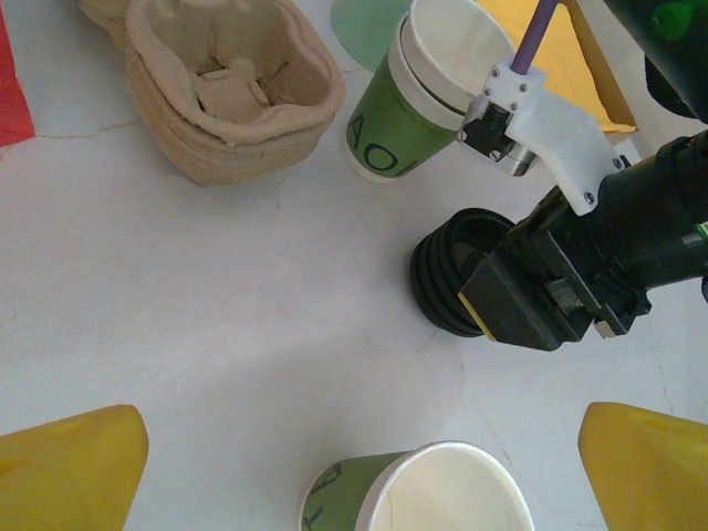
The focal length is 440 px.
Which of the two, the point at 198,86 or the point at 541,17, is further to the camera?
the point at 198,86

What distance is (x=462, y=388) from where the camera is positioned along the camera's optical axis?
33.6 cm

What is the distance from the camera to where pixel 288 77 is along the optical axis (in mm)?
272

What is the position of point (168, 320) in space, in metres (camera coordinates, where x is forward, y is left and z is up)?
(0.257, 0.110, -0.033)

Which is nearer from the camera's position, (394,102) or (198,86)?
(198,86)

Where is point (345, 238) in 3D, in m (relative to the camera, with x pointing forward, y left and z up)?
(0.333, 0.007, 0.020)

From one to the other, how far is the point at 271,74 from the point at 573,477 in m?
0.388

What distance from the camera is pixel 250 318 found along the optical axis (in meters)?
0.280

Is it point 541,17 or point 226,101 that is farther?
point 226,101

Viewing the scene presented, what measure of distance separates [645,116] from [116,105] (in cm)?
71.1

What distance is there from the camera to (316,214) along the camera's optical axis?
0.329m

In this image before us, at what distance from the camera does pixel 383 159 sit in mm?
331

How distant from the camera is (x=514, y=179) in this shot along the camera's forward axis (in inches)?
17.89

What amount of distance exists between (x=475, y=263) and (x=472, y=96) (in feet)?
0.439

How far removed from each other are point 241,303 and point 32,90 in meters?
0.183

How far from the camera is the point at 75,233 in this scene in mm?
250

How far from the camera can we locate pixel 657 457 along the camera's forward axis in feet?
0.234

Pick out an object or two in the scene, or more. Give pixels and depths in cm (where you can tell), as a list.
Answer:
- nested cups (404, 105): 28.0 cm
- cup (443, 491)
